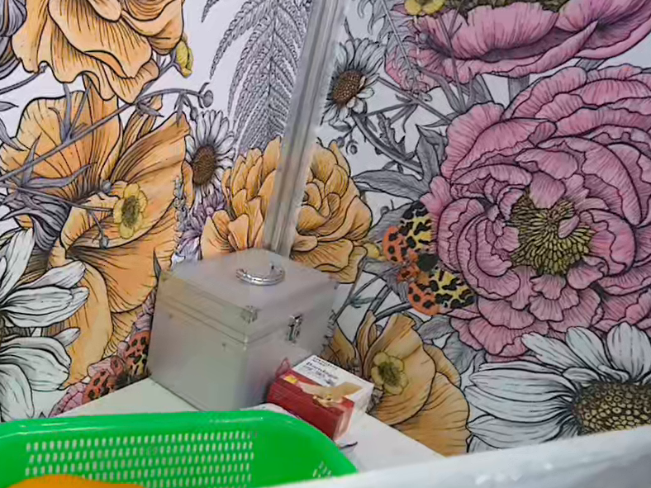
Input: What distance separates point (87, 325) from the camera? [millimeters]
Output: Close to 652 millimeters.
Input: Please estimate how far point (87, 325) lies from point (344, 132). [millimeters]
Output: Straight line: 495 millimeters.
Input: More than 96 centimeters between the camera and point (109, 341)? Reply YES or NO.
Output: NO.
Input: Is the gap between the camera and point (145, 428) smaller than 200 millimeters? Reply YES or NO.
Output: NO.
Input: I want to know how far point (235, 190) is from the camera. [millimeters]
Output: Somewhere near 866 millimeters.
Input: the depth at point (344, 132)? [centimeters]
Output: Depth: 93.2 centimeters.
